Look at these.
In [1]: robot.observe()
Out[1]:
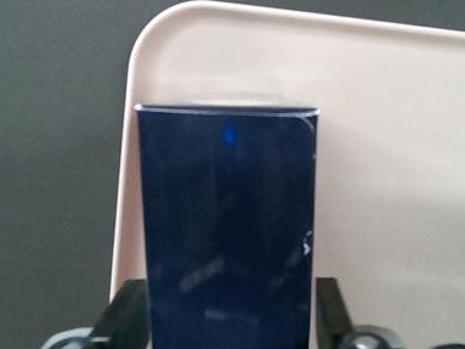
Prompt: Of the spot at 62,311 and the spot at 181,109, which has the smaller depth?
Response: the spot at 181,109

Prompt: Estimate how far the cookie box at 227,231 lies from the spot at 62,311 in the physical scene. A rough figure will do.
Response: 0.16 meters

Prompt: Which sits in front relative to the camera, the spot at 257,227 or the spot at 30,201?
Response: the spot at 257,227

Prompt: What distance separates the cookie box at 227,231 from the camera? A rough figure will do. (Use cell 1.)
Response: 0.13 meters

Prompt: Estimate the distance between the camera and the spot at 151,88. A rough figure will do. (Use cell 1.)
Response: 0.22 meters

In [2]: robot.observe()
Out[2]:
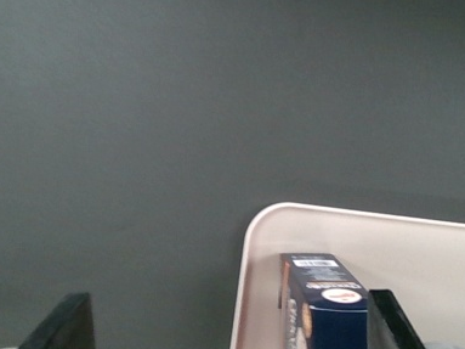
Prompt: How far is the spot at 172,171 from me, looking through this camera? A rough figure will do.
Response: 0.37 meters

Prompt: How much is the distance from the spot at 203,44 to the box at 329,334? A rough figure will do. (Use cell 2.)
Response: 0.23 meters

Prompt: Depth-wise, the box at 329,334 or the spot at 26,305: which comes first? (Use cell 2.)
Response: the box at 329,334

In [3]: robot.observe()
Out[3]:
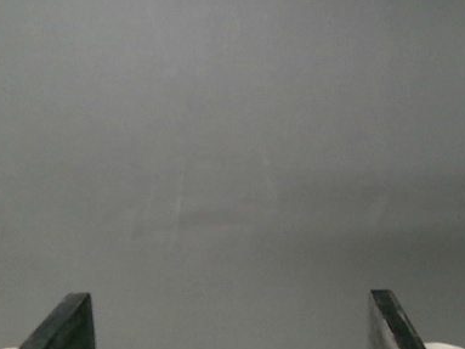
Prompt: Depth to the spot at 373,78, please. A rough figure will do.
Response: 0.52 meters

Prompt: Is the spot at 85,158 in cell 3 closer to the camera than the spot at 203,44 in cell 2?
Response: nope

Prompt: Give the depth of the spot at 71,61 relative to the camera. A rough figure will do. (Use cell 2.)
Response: 0.36 meters

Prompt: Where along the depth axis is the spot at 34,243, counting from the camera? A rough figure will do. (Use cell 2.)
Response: 0.37 meters

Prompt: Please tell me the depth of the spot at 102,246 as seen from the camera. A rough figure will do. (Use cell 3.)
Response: 0.60 meters

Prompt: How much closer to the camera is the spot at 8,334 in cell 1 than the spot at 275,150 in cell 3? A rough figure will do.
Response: 0.30 meters

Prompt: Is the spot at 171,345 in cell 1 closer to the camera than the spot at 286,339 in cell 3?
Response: yep

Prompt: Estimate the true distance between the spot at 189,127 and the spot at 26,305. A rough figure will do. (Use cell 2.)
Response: 0.19 meters

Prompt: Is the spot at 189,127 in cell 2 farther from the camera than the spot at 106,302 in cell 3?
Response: nope

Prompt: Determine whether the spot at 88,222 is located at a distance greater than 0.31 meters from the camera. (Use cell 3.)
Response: yep

